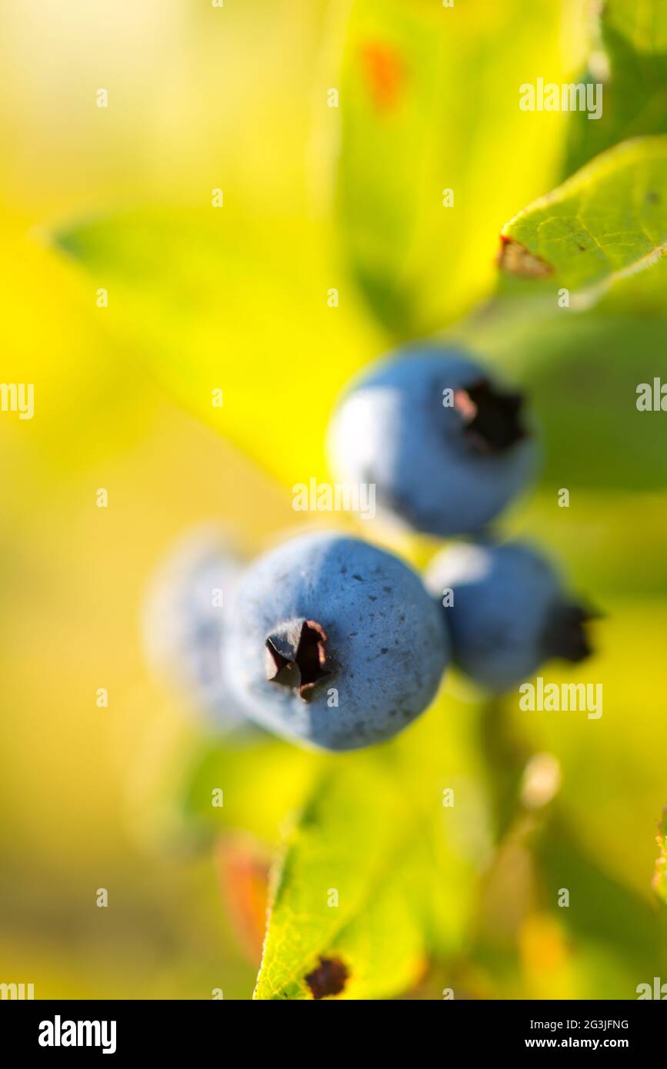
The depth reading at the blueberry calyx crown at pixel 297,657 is 6.5 cm.
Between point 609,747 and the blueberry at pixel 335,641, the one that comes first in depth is the blueberry at pixel 335,641.
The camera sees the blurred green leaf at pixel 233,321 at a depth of 8.5 cm.
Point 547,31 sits 7.7 cm from the camera.
